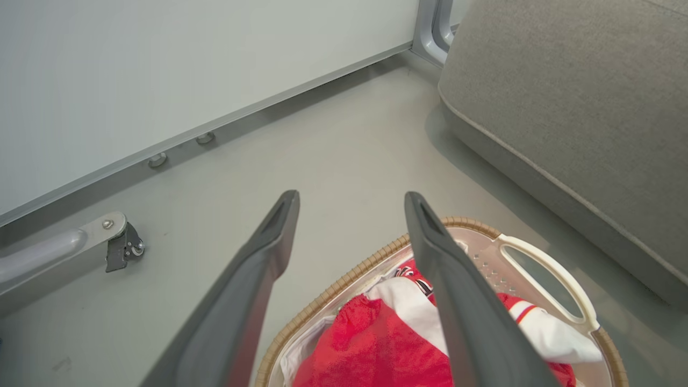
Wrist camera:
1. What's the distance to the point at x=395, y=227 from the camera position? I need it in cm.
44.6 centimetres
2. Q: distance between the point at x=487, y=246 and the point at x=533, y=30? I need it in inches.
10.3 inches
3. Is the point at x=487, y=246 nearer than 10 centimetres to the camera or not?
no
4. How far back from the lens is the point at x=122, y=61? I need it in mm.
347 millimetres
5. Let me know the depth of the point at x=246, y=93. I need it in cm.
49.4 centimetres
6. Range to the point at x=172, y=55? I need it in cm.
37.9 centimetres
